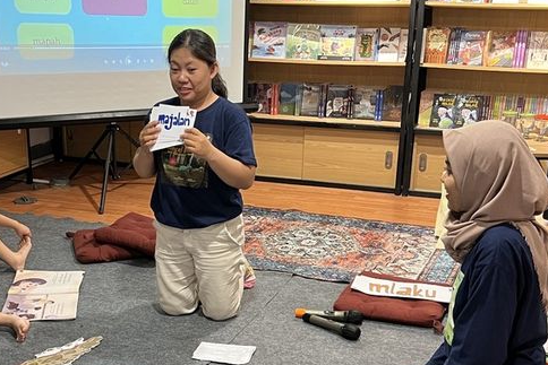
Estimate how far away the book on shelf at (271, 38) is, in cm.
548.8
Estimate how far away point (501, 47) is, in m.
4.973
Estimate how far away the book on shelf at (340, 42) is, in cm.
532.0
